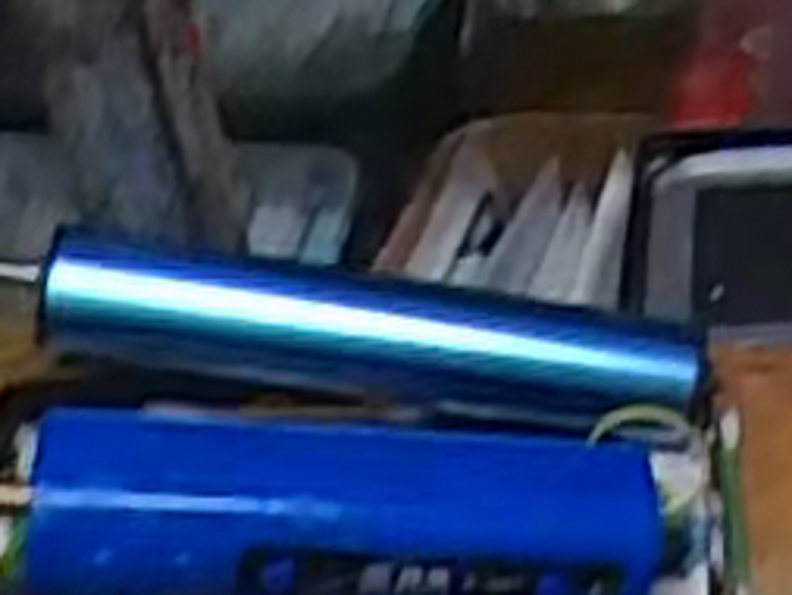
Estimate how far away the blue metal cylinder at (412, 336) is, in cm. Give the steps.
Edges: (37, 285), (704, 386)
True size ≈ 16.1 cm
Size in pixels = √((704 − 37)² + (386 − 285)²) = 675 px
Focal length ≈ 2050 px
Distance = focal length × true size / size in pixels = 2050 × 16.1 / 675 = 48.9 cm
